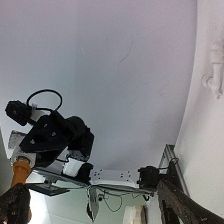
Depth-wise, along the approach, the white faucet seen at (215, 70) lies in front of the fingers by 11 in.
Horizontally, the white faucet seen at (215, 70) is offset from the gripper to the right.
